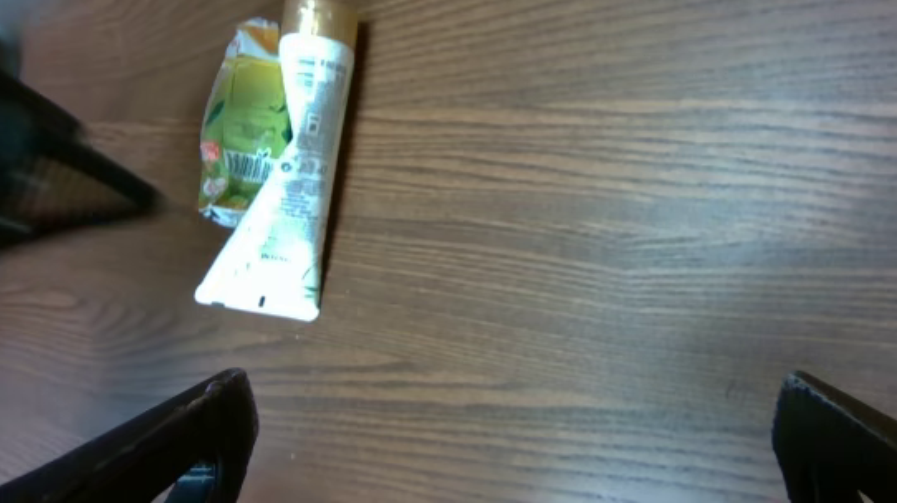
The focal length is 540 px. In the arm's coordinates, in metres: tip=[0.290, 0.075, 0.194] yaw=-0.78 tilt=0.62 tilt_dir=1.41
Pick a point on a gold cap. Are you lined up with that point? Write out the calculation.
Gold cap: at (320, 15)
Where the gripper would land if it went straight down: (660, 291)
Offset right in the image ≈ -0.201 m
Offset up in the image ≈ 0.168 m
Image right, in the arm's axes = (cos(yaw), sin(yaw)) = (cos(-0.78), sin(-0.78)) = (0.711, -0.703)
Image up, in the arm's axes = (-sin(yaw), cos(yaw)) = (0.703, 0.711)
Move = offset right × image right + offset up × image up = -0.201 × (0.711, -0.703) + 0.168 × (0.703, 0.711) = (-0.025, 0.261) m
New position = tip + move = (0.290, 0.075) + (-0.025, 0.261) = (0.265, 0.336) m
Distance to move = √((-0.025)² + 0.261²) = 0.262 m
Lined up (within 0.02 m)? 0.262 ≥ 0.02, so no
